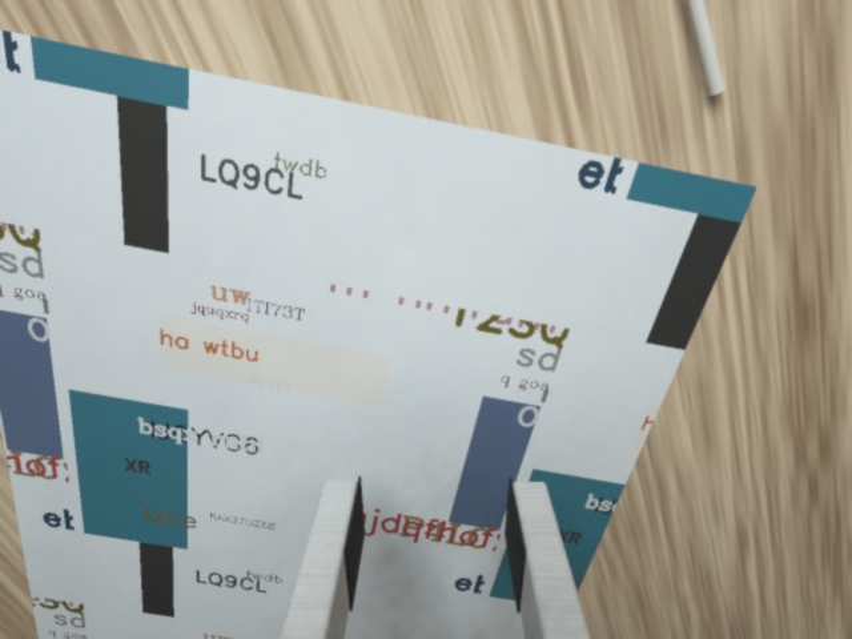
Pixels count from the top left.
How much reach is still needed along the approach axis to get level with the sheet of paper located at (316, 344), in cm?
2.3 cm
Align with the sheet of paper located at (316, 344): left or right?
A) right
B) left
B
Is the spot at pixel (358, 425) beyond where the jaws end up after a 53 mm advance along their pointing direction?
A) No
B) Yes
A
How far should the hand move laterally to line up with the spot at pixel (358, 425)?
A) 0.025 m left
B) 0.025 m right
A
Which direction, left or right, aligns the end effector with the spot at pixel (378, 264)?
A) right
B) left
B
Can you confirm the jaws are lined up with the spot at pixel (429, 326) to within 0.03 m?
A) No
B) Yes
A
